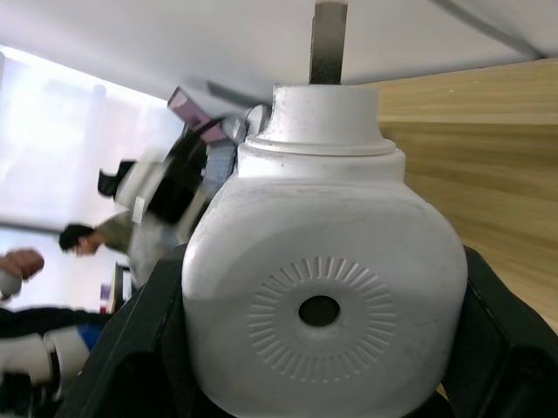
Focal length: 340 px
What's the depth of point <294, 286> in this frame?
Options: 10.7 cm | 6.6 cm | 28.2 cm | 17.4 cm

6.6 cm

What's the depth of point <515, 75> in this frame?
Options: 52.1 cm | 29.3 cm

29.3 cm

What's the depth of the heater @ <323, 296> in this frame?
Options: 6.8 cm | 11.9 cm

6.8 cm

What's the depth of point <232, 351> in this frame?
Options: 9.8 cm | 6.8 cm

6.8 cm

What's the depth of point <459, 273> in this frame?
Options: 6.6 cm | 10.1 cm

6.6 cm

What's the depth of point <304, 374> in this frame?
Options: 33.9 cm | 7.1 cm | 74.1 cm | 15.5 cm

7.1 cm

